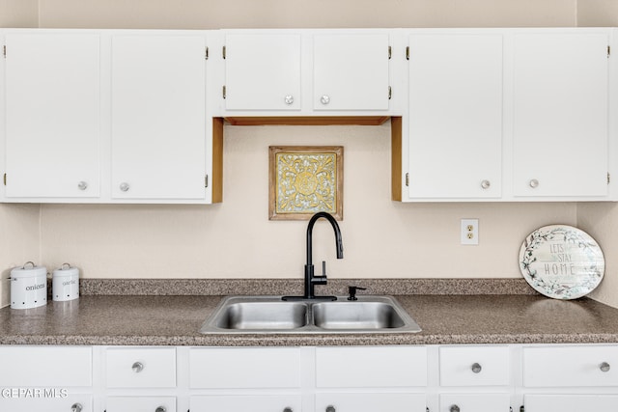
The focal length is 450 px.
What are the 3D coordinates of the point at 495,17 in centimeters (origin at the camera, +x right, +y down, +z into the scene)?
(90, -90, 218)

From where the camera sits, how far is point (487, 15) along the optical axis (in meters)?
2.18

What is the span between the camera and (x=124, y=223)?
2184mm

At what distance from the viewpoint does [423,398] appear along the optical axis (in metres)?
1.56

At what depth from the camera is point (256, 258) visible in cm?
219

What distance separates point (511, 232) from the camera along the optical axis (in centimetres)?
220

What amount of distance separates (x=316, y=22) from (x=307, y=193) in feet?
2.69

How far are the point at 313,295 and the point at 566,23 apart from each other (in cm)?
177

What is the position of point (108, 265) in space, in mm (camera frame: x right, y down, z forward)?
(-962, 287, 2178)

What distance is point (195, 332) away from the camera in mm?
1589

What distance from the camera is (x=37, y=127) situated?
186 cm

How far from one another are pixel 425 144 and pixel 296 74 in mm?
598

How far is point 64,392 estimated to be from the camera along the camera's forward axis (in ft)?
5.15

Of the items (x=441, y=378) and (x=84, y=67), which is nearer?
(x=441, y=378)

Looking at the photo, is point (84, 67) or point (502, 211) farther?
point (502, 211)

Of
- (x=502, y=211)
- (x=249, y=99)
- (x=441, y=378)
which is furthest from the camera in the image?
(x=502, y=211)

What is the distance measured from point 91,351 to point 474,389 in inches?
52.4

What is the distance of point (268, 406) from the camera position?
61.3 inches

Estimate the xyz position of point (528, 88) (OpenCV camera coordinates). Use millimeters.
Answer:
(902, -484, 1862)

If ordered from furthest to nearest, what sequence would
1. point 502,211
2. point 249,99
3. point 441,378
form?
point 502,211 > point 249,99 > point 441,378

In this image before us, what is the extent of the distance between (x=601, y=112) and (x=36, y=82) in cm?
231

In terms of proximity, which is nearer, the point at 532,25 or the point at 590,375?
the point at 590,375

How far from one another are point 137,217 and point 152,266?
9.7 inches
